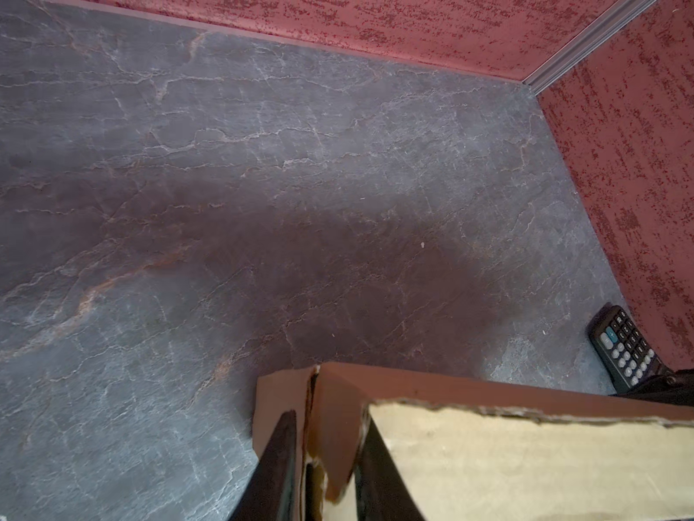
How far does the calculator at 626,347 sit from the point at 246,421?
approx. 60.1 centimeters

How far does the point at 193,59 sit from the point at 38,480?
approx. 36.5 centimeters

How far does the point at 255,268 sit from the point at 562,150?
approx. 75.2 centimeters

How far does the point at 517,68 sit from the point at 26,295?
approx. 84.8 centimeters

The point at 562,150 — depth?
approx. 70.0 centimeters

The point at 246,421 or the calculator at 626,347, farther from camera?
the calculator at 626,347

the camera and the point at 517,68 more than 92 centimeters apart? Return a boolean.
false

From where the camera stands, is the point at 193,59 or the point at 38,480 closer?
the point at 38,480

